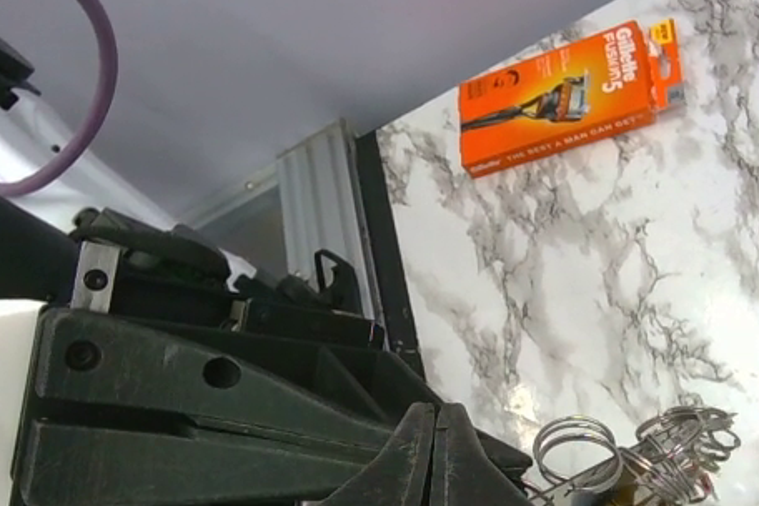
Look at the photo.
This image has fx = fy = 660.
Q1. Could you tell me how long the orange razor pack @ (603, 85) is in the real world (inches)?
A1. 7.9 in

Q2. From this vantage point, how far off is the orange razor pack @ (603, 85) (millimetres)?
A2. 572 mm

